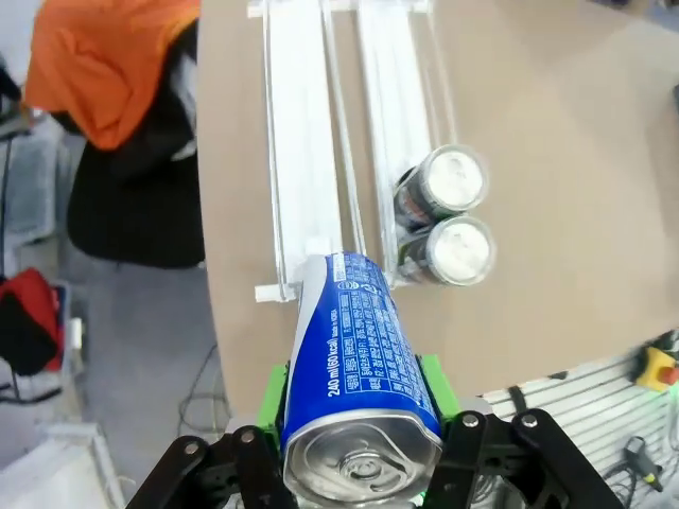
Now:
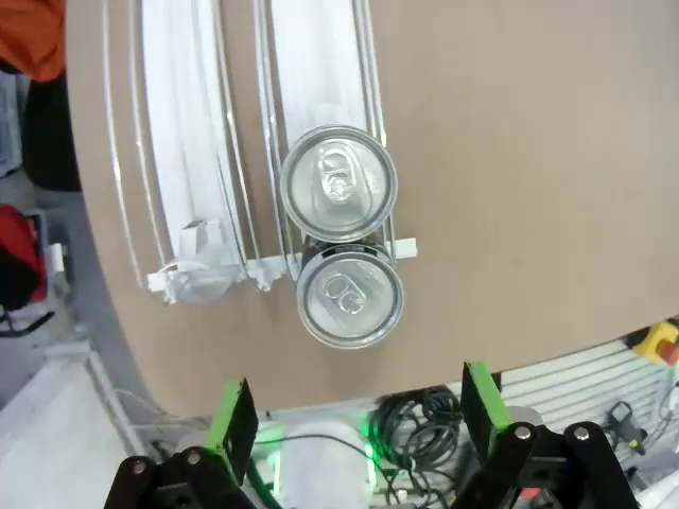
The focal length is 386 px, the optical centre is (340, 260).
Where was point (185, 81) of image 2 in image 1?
[309, 138]
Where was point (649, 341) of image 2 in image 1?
[650, 371]
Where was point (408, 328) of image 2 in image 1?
[467, 337]
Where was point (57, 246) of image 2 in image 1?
[78, 321]
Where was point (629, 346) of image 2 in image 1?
[633, 381]
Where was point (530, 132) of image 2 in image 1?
[540, 188]
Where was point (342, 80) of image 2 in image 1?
[418, 149]
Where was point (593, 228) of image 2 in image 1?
[591, 257]
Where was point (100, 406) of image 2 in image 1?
[99, 491]
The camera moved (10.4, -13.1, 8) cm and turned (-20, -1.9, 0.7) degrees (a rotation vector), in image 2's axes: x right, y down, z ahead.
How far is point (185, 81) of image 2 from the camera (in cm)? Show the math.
Match in image 1: (309, 138)
Lens distortion: too large to triangulate
Depth ≈ 27.8 cm
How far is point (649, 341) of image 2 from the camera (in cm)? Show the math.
Match in image 1: (650, 371)
Lens distortion: too large to triangulate
Depth ≈ 49.4 cm
